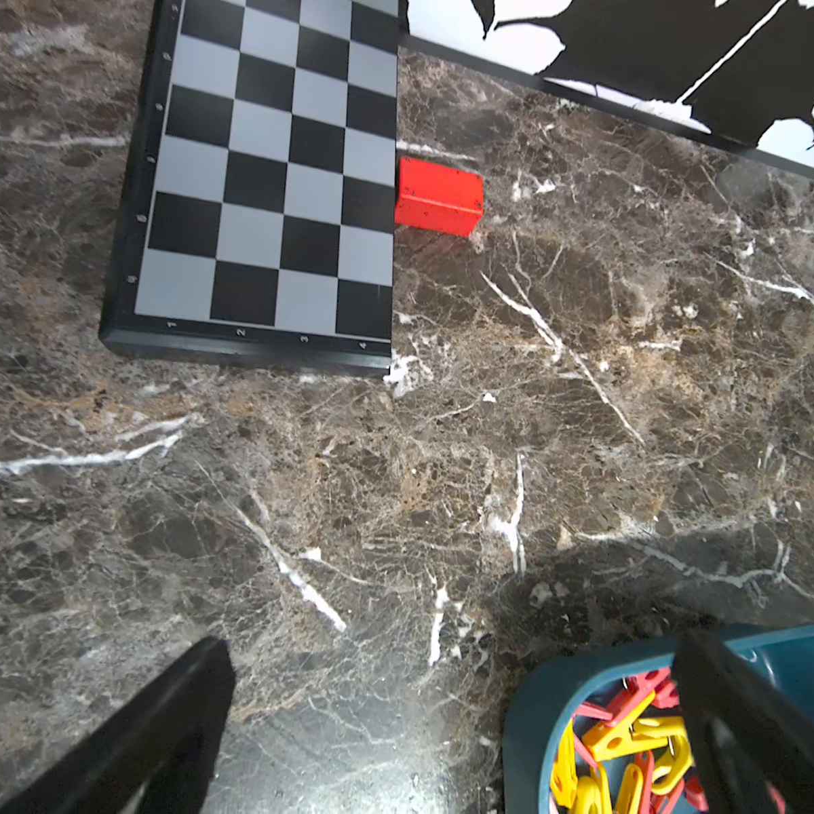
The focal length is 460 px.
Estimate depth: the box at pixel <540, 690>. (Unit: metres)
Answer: 0.246 m
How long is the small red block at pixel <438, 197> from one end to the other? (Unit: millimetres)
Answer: 57 mm
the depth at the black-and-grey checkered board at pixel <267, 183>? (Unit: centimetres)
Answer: 25.9 cm
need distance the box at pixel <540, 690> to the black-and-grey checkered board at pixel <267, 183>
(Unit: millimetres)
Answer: 303 mm
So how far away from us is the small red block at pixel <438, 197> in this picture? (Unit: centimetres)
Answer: 29.6 cm
